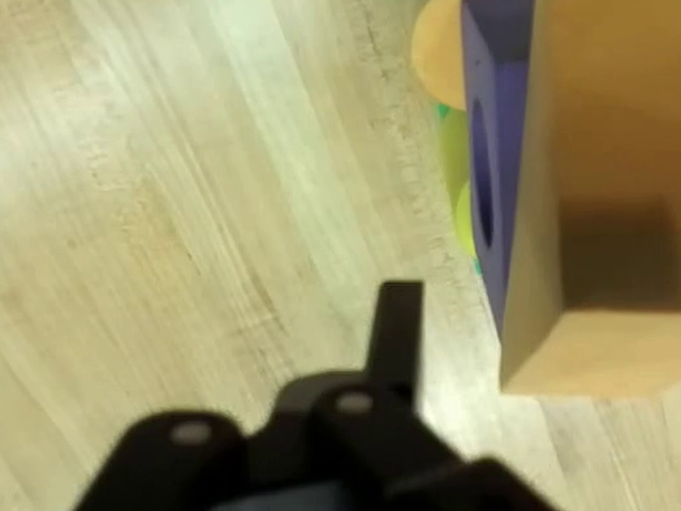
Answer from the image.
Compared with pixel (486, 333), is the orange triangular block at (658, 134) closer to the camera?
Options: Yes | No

Yes

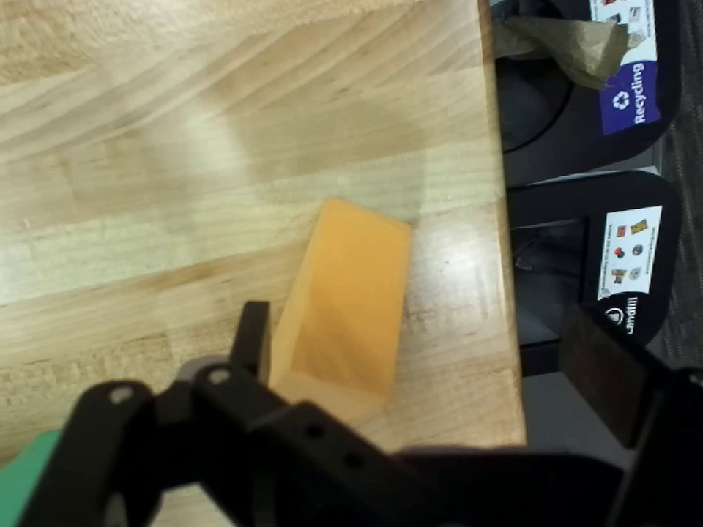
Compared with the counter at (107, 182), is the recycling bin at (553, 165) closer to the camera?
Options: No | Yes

No

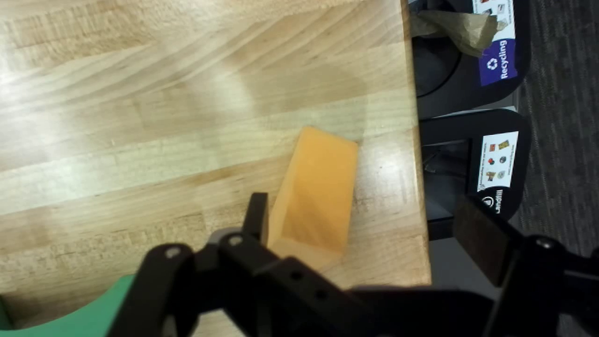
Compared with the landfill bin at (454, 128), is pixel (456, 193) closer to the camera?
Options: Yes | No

No

